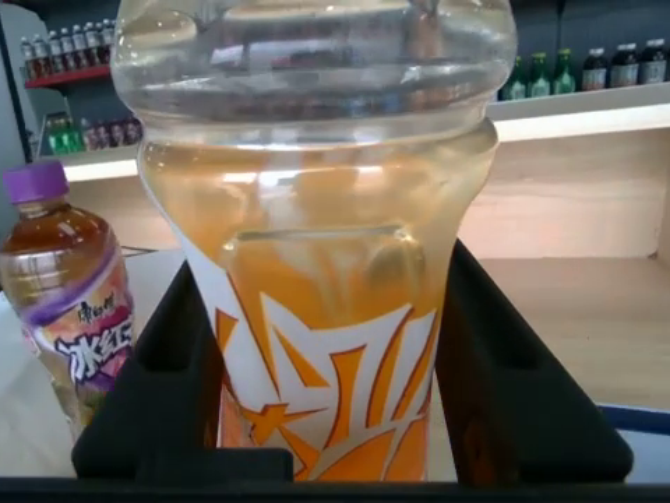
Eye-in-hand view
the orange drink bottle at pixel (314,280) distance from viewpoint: 74 mm
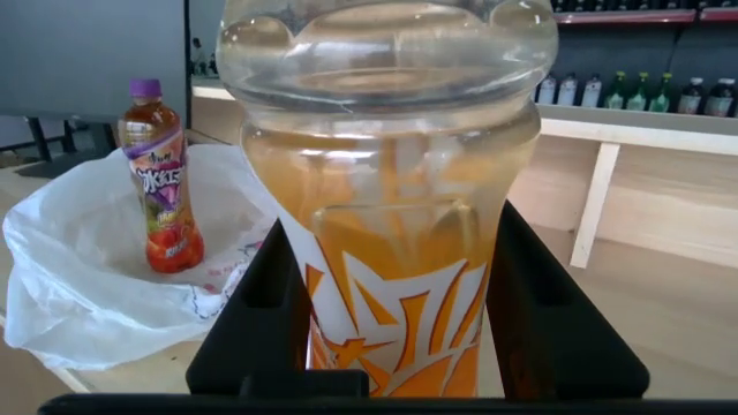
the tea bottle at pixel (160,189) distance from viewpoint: 409 mm
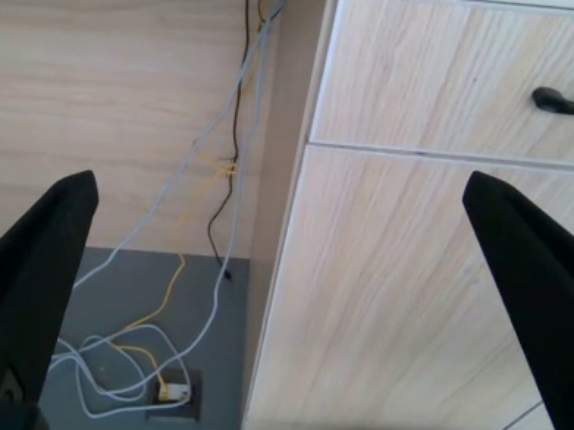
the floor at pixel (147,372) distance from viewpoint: 1070 mm
